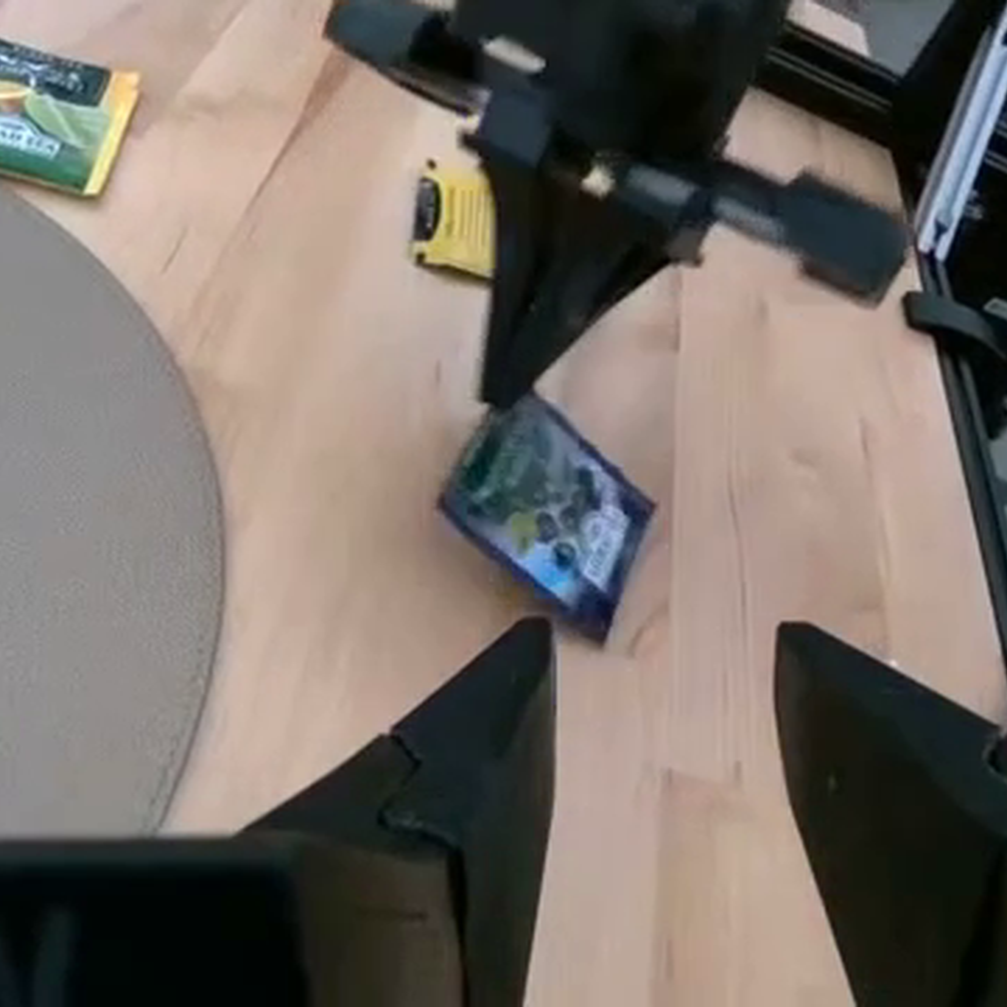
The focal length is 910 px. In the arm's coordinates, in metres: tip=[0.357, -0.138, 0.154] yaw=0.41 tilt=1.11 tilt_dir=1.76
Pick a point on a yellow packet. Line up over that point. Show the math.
Yellow packet: at (9, 110)
Spot straight below the gripper: (373, 982)
Gap right in the image ≈ -0.181 m
Gap up in the image ≈ 0.265 m
Image right, in the arm's axes = (cos(yaw), sin(yaw)) = (cos(0.41), sin(0.41)) = (0.917, 0.399)
Image up, in the arm's axes = (-sin(yaw), cos(yaw)) = (-0.399, 0.917)
Move = gap right * image right + gap up * image up = -0.181 * (0.917, 0.399) + 0.265 * (-0.399, 0.917) = (-0.272, 0.171) m
Target = tip + move = (0.357, -0.138) + (-0.272, 0.171) = (0.085, 0.033) m
Distance to move = sqrt((-0.272)^2 + 0.171^2) = 0.321 m
Lined up before the move (within 0.02 m)? 0.321 >= 0.02, so no
